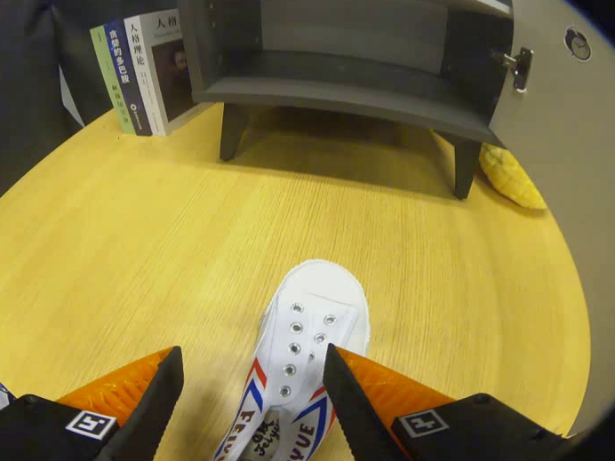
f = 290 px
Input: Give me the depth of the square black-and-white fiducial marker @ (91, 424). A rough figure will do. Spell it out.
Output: two inches
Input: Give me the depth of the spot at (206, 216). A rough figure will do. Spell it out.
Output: eleven inches
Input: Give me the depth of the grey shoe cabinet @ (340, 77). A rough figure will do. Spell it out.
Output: twelve inches
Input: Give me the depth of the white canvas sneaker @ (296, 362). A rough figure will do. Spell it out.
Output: six inches
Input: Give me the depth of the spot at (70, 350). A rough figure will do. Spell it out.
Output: seven inches
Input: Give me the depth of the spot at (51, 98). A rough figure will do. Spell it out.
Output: nineteen inches
